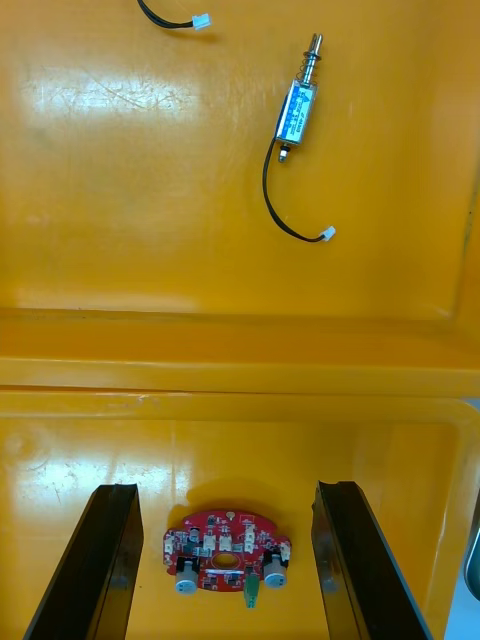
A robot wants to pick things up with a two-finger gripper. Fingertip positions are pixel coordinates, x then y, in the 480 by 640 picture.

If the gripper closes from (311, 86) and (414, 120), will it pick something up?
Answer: No

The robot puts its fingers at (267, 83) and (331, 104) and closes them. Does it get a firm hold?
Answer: Yes

